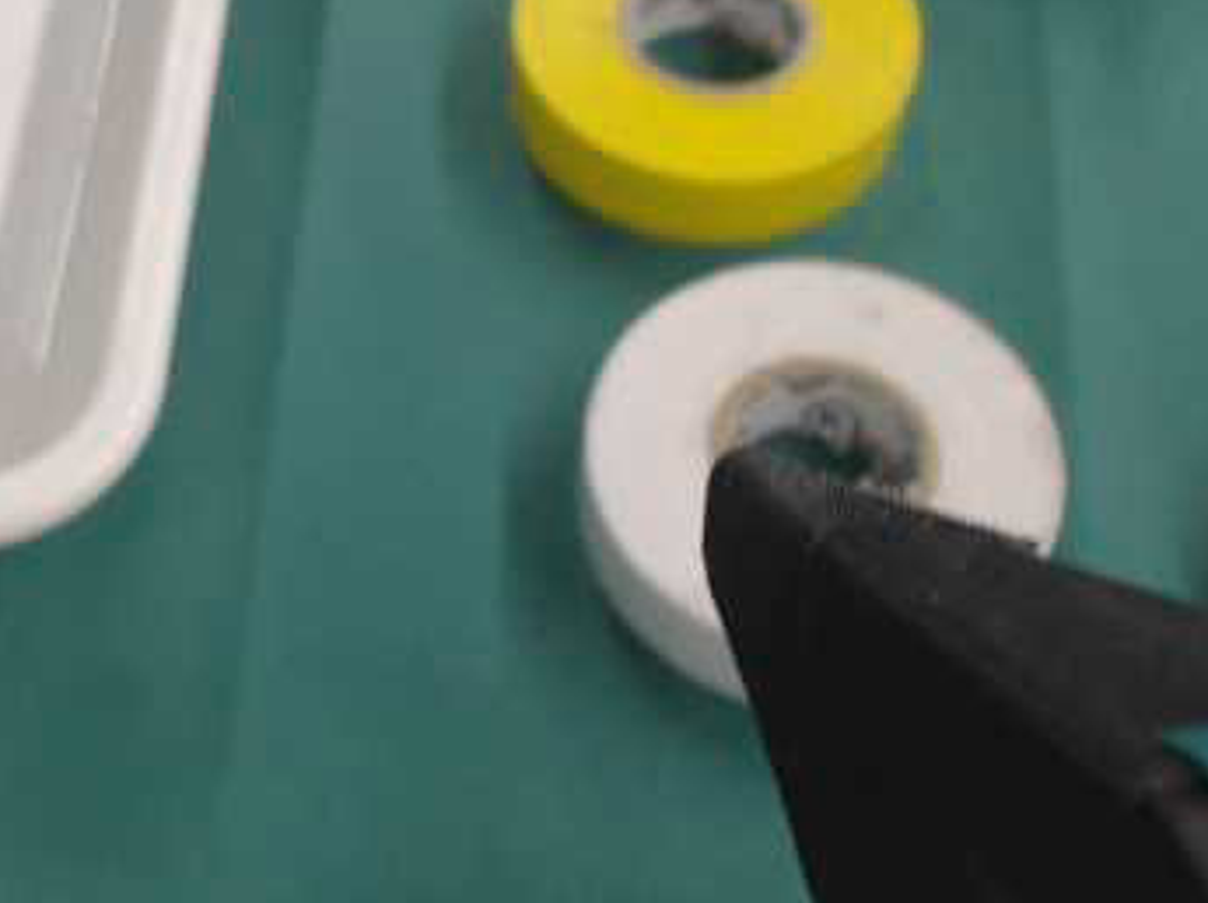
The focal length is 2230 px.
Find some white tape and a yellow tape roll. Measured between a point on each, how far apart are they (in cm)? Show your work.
White tape: pixel (901, 393), depth ≈ 36.8 cm
Yellow tape roll: pixel (716, 36), depth ≈ 43.5 cm
Difference in the image plane ≈ 7.3 cm
Depth difference = 43.5 - 36.8 = 6.7 cm
Total distance = sqrt(difference in the image plane^2 + depth difference^2) = sqrt(7.3^2 + 6.7^2) = 9.9 cm
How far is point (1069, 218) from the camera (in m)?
0.41
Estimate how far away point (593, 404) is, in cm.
36.9
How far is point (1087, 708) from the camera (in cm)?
10.5
